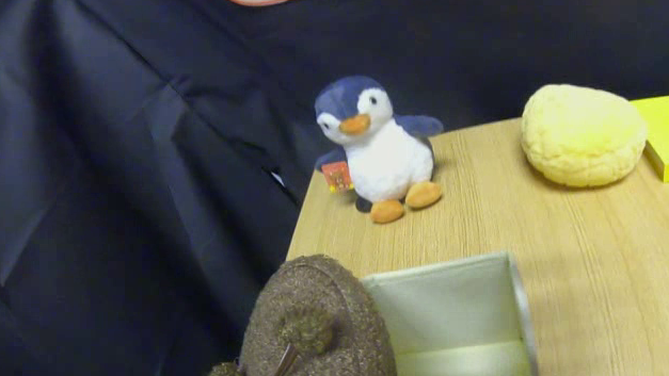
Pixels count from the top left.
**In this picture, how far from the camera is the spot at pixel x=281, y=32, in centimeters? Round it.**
Approximately 65 centimetres

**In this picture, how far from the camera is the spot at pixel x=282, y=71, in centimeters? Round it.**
Approximately 73 centimetres

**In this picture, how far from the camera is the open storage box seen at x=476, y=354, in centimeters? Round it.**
Approximately 27 centimetres

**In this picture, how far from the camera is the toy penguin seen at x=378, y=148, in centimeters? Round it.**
Approximately 46 centimetres

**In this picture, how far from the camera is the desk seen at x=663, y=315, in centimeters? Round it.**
Approximately 21 centimetres

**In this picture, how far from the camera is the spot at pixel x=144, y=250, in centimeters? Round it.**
Approximately 69 centimetres

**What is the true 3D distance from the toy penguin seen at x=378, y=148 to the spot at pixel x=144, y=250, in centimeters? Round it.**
Approximately 57 centimetres

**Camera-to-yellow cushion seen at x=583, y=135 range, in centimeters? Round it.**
Approximately 33 centimetres

